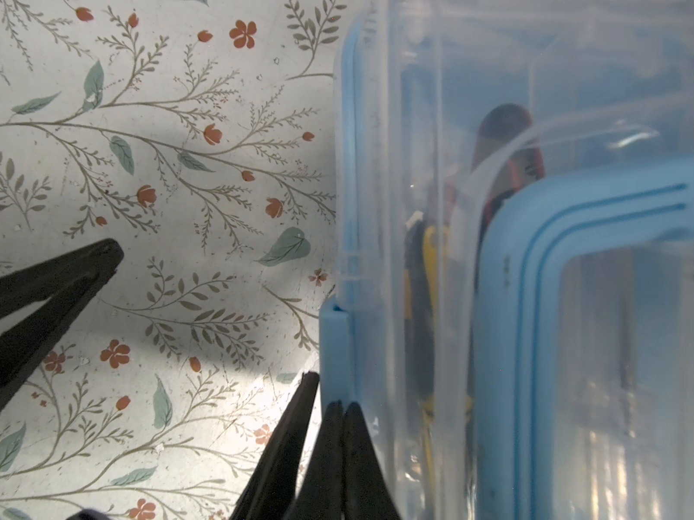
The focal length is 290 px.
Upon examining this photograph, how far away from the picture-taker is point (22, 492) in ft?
0.597

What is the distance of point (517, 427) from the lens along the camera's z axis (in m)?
0.069

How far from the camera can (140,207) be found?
0.582 feet

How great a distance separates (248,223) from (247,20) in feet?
0.382

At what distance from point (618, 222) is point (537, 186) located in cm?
2.0

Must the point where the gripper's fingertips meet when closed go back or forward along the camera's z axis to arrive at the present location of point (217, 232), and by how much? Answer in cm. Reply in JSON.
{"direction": "forward", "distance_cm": 8.6}

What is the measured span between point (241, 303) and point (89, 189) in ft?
0.365

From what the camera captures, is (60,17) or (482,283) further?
(60,17)

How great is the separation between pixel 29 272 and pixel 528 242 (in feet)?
0.498

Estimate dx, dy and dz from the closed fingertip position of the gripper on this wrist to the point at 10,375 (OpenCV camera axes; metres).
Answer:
(-0.125, -0.007, 0.014)

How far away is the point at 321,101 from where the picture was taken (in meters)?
0.181

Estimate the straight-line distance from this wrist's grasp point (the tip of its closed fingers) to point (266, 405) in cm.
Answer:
11.4

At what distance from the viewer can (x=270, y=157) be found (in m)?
0.181

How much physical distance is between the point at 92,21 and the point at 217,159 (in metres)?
0.104

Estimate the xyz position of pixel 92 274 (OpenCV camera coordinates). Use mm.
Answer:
(-103, 5, 117)

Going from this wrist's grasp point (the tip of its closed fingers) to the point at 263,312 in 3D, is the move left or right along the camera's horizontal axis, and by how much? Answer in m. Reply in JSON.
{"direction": "left", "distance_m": 0.051}

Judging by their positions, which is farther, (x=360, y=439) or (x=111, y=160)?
(x=111, y=160)

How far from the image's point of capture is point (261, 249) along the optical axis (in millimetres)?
184

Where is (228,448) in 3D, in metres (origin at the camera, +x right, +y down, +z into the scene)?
(-0.076, 0.114, 0.189)

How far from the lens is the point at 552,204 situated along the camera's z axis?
66 millimetres

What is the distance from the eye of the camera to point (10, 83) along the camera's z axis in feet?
0.551

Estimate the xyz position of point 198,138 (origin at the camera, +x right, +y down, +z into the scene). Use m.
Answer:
(-0.092, -0.070, 0.177)

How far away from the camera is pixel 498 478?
70 mm

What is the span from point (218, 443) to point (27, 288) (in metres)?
0.139

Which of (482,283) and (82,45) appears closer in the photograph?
(482,283)
